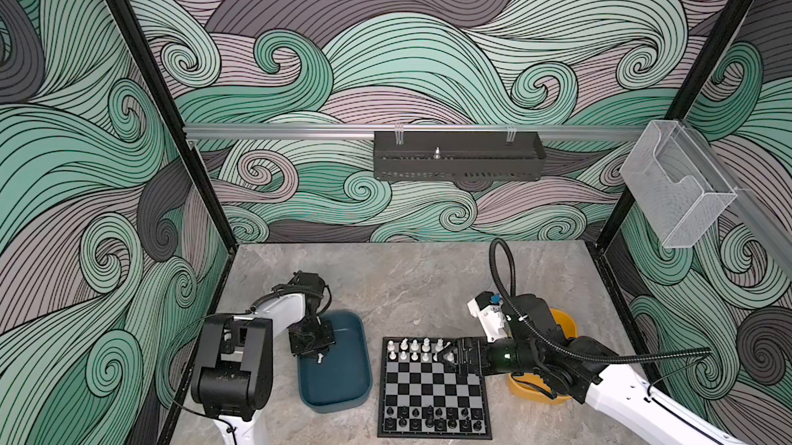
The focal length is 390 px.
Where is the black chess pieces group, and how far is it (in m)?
(435, 418), 0.861 m
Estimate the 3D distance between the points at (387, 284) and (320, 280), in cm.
29.6
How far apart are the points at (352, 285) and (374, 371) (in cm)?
28.7
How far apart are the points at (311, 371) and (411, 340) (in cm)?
25.6
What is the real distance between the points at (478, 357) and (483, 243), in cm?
66.6
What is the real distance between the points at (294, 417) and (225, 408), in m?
0.356
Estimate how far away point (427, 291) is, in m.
1.130
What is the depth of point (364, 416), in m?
0.887
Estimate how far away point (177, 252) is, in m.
0.997
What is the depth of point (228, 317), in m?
0.557
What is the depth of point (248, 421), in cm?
55.1
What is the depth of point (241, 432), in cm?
55.9
